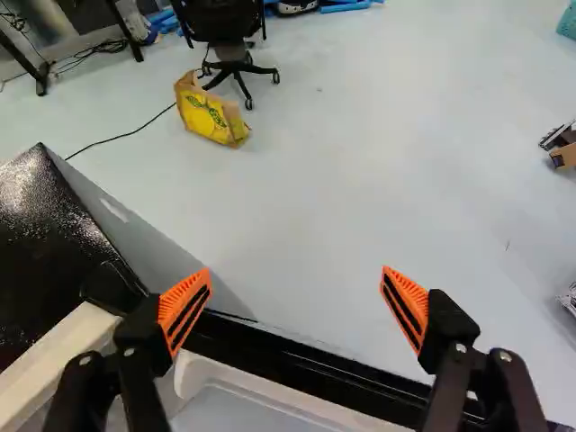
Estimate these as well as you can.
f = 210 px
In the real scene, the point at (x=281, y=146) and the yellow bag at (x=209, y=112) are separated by 1.6 ft, point to point.
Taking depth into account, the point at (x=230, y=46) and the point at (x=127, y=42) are 4.8 ft apart.
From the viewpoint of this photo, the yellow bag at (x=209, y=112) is 4.3 ft away.
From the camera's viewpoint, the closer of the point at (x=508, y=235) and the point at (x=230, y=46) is the point at (x=508, y=235).
